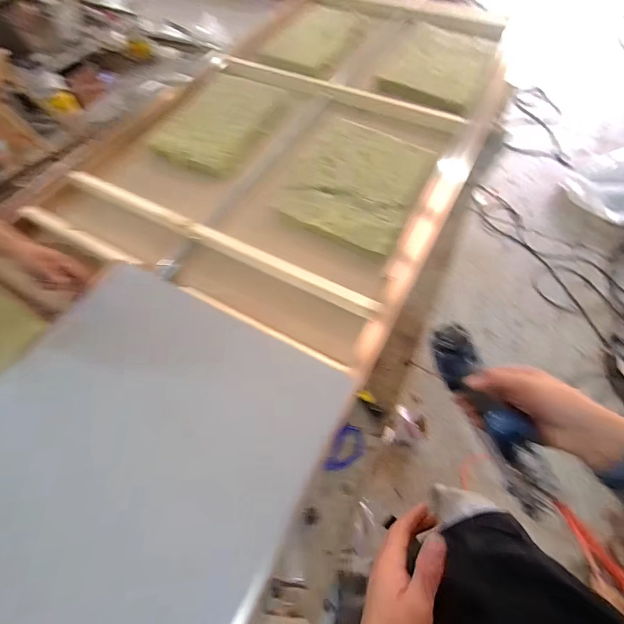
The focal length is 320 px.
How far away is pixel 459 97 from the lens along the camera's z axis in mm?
1040

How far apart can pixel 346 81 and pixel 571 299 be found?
181.6 centimetres

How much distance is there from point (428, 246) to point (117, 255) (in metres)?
0.742

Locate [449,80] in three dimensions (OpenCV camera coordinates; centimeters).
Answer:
(47.5, -79.8, 109.1)

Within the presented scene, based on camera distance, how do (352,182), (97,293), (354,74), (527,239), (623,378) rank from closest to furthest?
1. (97,293)
2. (352,182)
3. (354,74)
4. (623,378)
5. (527,239)

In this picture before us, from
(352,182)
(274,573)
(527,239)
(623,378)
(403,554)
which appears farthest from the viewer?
(527,239)

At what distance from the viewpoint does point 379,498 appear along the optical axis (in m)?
1.362

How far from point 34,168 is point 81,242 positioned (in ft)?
6.458

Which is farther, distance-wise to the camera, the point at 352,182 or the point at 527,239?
the point at 527,239

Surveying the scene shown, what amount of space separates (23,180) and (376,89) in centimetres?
219.4

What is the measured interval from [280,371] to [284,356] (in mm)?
32

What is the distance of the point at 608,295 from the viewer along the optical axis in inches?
80.12

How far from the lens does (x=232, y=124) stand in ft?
3.444

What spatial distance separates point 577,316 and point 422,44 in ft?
5.515

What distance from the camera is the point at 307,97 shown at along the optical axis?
1.115 meters

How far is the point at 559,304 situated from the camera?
191.8cm

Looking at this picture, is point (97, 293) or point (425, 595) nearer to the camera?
point (425, 595)

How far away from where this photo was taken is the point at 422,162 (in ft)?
2.943

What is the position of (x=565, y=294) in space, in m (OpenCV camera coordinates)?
(1.566, -0.107, 1.951)

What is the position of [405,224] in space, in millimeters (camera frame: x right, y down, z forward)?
(227, -212, 764)

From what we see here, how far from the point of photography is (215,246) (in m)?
0.772

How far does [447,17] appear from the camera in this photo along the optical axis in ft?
4.520

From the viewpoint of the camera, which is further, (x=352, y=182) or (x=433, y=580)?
(x=352, y=182)
